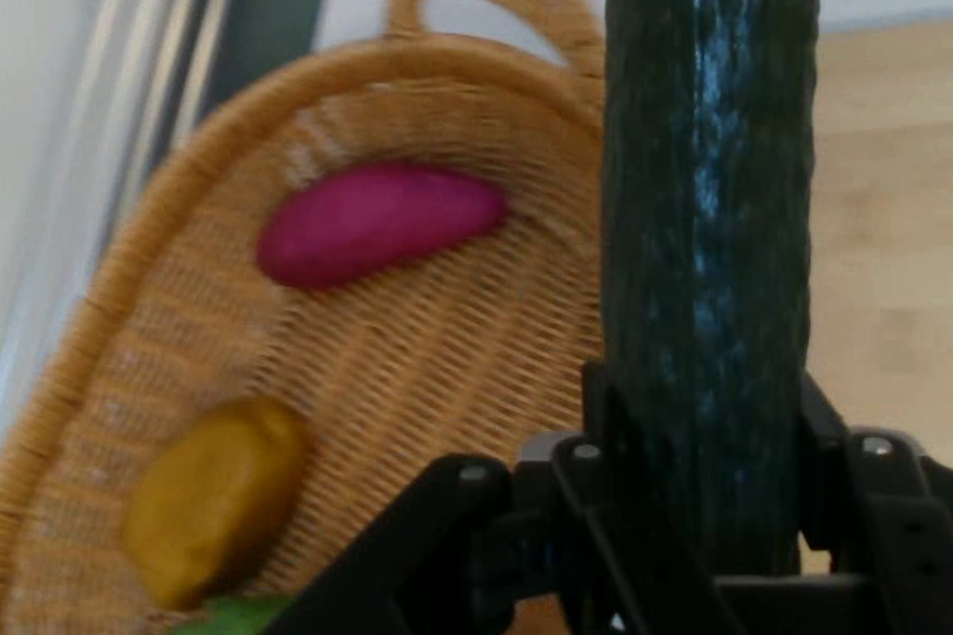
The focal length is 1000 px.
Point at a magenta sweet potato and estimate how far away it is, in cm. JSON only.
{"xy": [378, 224], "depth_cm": 41.4}
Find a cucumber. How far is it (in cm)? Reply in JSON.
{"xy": [708, 178], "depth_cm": 14.3}
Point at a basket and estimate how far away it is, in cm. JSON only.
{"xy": [391, 395], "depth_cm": 43.3}
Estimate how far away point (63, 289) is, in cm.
56.9
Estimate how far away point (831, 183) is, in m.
0.39
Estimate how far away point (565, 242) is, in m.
0.42
